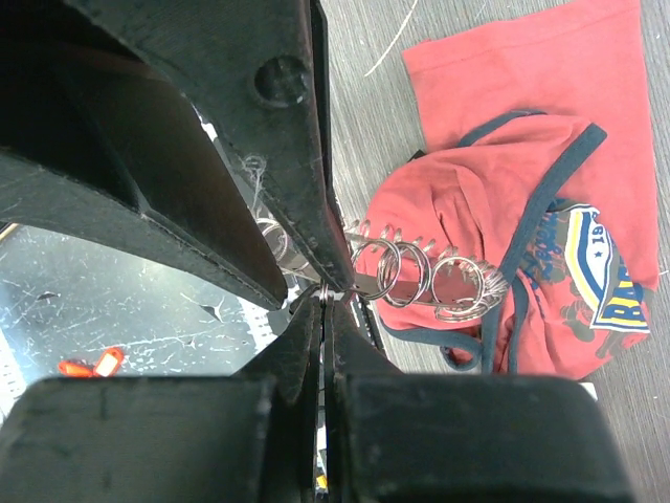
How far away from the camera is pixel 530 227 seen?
13.19 inches

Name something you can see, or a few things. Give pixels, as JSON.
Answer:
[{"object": "keyring", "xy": [424, 277]}]

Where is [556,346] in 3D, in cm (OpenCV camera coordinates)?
(20.5, 8.1, 36.9)

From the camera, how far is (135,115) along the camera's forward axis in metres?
0.085

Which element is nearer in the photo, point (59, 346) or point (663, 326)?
point (663, 326)

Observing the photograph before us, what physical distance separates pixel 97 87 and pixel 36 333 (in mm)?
558

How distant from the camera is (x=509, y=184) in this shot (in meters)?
0.342

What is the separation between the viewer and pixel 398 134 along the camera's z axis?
0.393 m

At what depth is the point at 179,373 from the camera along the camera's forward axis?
48.3 cm

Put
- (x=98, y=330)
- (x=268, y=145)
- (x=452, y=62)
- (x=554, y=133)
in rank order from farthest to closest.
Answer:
1. (x=98, y=330)
2. (x=452, y=62)
3. (x=554, y=133)
4. (x=268, y=145)

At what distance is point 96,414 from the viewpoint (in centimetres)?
3.3

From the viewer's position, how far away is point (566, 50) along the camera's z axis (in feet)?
1.140

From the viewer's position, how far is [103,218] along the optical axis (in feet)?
0.238

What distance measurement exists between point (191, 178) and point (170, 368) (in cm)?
44.3

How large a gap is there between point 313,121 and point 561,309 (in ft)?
1.148

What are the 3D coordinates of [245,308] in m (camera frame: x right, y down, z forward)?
(-0.092, 0.058, 0.454)

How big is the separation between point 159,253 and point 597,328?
14.84 inches

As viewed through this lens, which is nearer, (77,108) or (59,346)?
(77,108)
